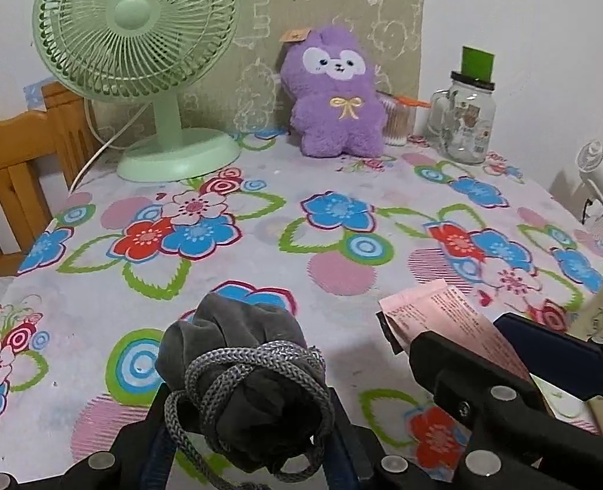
[request] Which is more close to camera, the spot at (429, 420) or the spot at (137, 145)? Format: JSON
[reply] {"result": "spot at (429, 420)"}
[request] i need the depth for the spot at (382, 283)
Use cm. Format: JSON
[reply] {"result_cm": 27.2}
[request] Which is the far one, the spot at (510, 335) or the spot at (246, 454)? Format: JSON
[reply] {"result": "spot at (510, 335)"}
[request] Measure the spot at (382, 283) to the spot at (429, 420), straight line. Use cm. Format: JSON
[reply] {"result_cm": 11.7}
